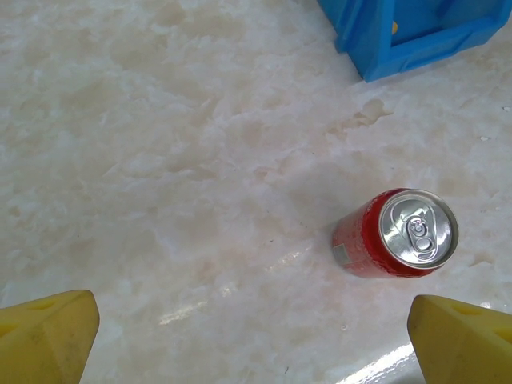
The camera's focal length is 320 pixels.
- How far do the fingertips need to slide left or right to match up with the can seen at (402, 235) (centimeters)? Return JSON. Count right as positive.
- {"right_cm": 10.0}
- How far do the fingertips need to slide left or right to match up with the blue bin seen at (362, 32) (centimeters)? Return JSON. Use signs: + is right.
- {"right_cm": 11.4}
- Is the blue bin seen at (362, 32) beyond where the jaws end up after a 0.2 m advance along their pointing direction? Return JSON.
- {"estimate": true}
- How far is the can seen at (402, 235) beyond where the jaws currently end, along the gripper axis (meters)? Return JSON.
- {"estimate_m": 0.108}
